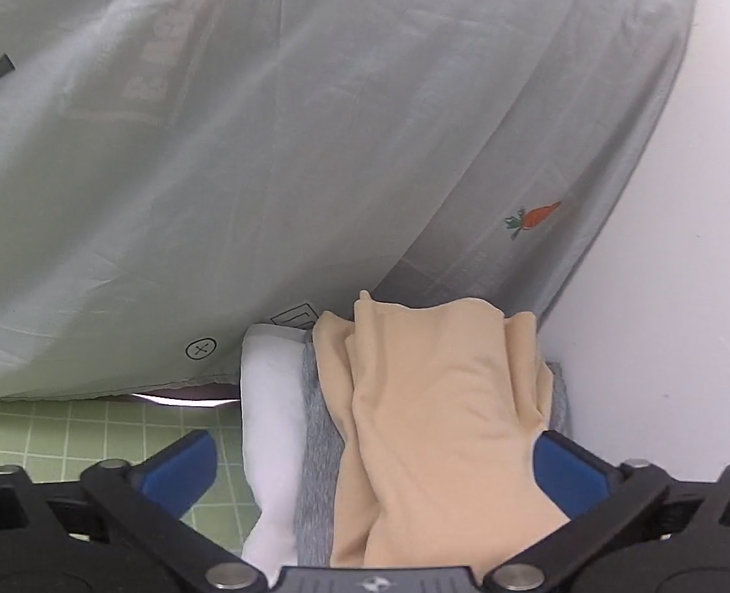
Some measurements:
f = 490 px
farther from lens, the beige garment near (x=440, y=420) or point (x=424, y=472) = The beige garment near (x=440, y=420)
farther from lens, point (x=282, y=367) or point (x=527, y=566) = Point (x=282, y=367)
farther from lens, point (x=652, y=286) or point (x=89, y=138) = Point (x=652, y=286)
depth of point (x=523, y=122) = 37.3 centimeters
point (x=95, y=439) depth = 38.2 centimeters
